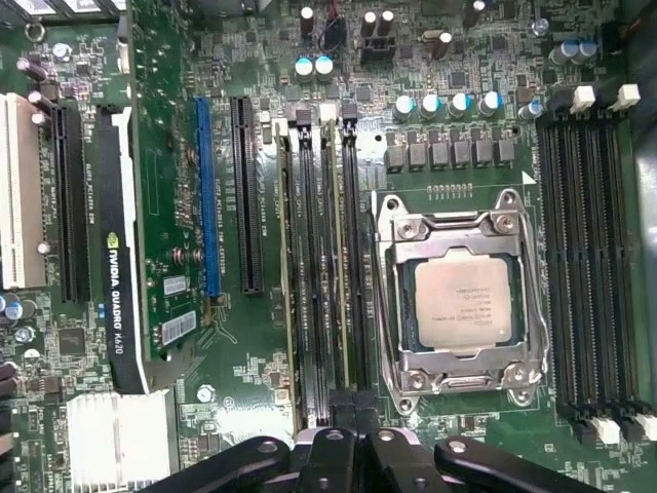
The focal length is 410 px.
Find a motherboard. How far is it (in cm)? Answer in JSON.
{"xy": [285, 215], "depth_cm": 19.0}
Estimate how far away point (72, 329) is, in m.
0.19
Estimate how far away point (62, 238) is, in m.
0.18
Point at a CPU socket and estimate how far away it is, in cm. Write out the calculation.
Pixel: (462, 326)
Edge pixels: (455, 213), (466, 390)
Apparent span = √((466 - 455)² + (390 - 213)²) = 177 px
Physical span ≈ 8.2 cm
Depth = focal length × physical span / apparent span = 410 × 8.2 / 177 = 19.0 cm
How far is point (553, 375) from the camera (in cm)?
19.1
